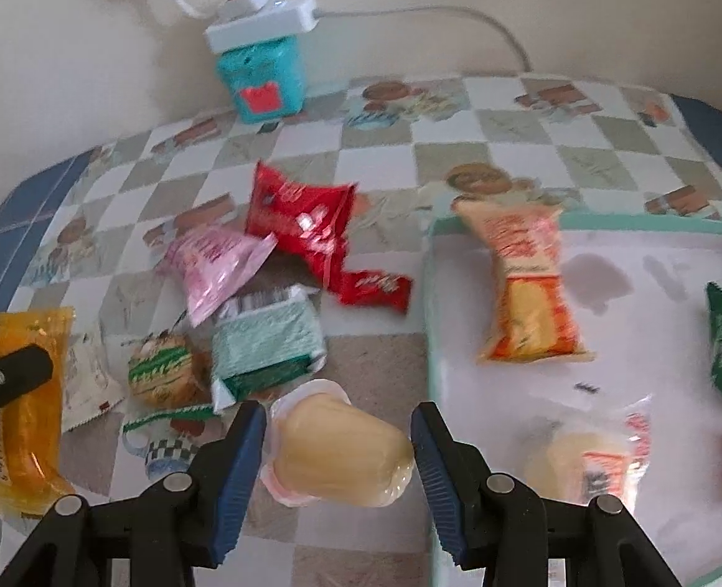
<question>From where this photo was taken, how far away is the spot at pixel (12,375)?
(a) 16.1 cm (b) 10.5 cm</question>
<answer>(b)</answer>
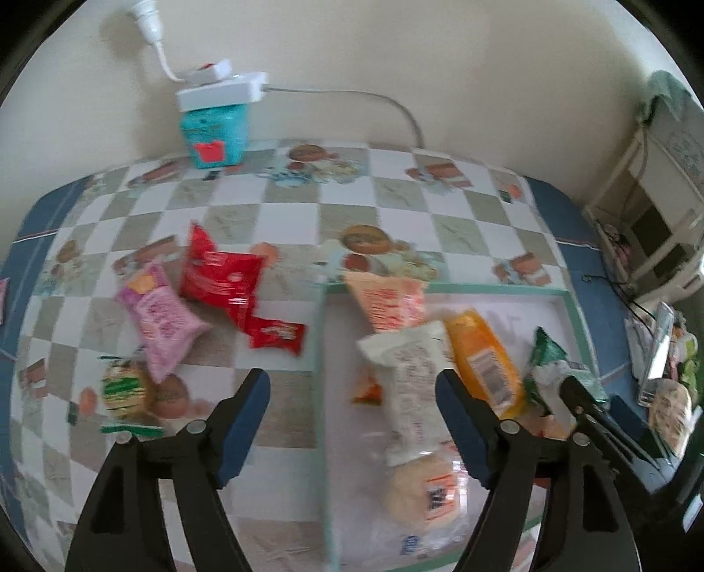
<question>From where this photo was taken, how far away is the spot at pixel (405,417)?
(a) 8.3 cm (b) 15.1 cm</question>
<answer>(b)</answer>
